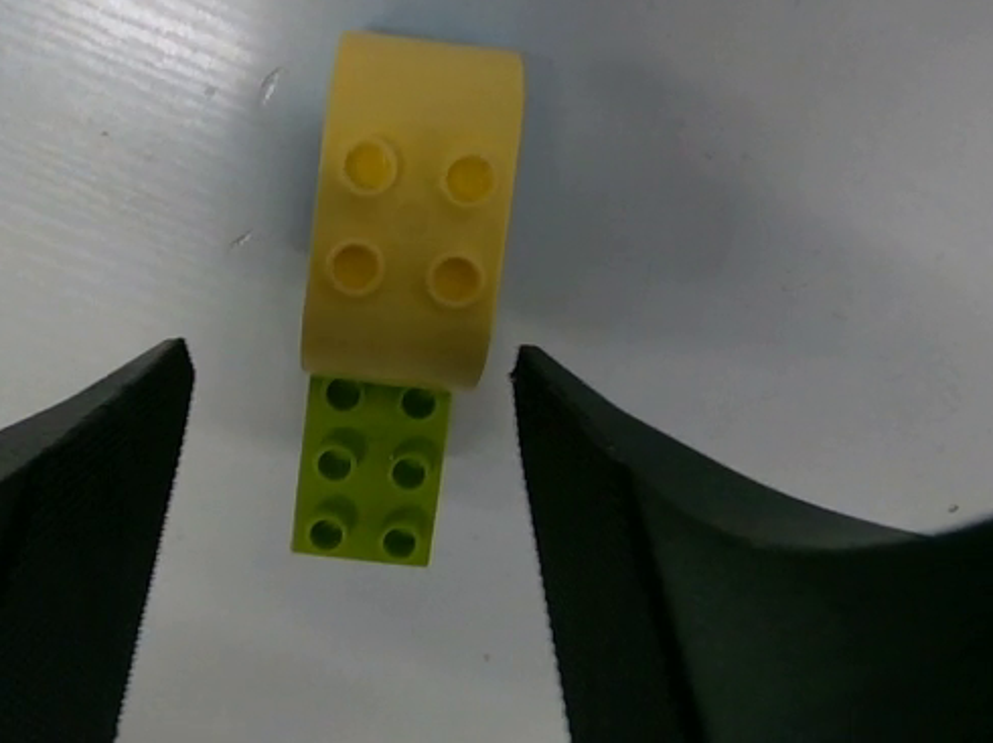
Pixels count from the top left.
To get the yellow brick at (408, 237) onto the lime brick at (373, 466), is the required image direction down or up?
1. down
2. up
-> 1
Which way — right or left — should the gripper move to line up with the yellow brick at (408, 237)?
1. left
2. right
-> 2
